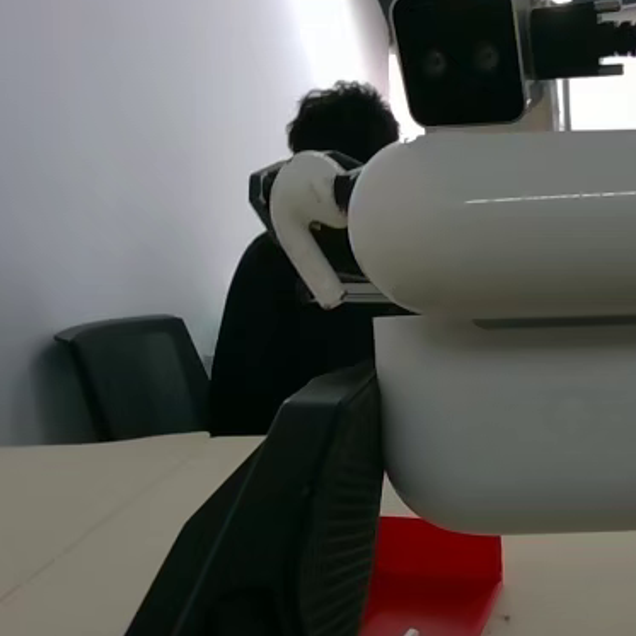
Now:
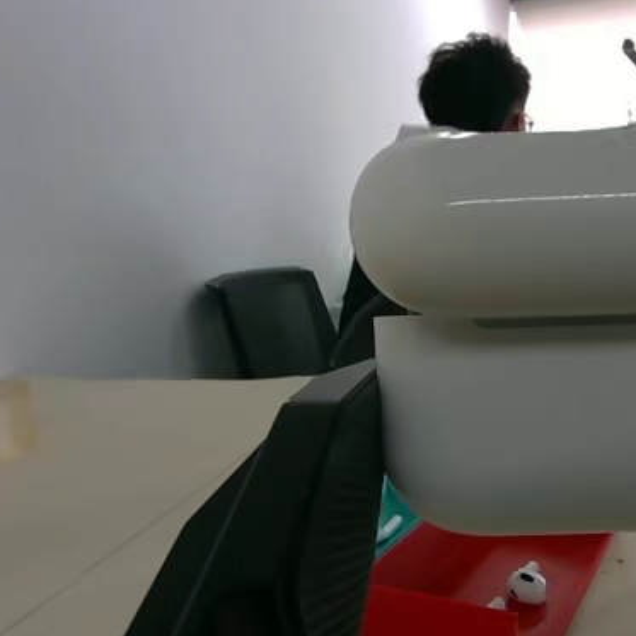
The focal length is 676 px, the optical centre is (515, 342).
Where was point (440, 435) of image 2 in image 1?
moved
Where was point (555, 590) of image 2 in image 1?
out of view
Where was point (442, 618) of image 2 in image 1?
out of view
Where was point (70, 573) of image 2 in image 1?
out of view
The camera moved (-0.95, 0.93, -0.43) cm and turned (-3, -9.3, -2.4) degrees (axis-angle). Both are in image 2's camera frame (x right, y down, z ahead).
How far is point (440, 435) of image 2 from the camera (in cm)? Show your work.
In image 1: it moved, so can't triangulate
Estimated depth ≈ 8.8 cm
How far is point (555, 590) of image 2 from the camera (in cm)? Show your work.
In image 1: out of view, so can't triangulate
Estimated depth ≈ 32.2 cm
